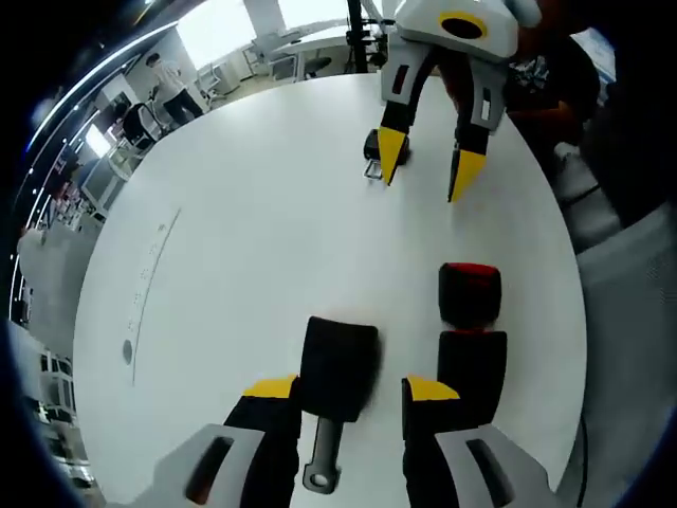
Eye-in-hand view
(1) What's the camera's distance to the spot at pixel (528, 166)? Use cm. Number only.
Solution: 22.0
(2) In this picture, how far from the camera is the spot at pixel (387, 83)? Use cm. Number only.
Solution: 12.2
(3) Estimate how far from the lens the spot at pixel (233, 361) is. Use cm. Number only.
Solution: 18.1
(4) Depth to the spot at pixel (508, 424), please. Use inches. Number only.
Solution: 4.9
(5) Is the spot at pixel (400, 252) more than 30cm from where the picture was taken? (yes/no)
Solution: No
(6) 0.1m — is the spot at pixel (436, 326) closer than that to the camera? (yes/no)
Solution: No
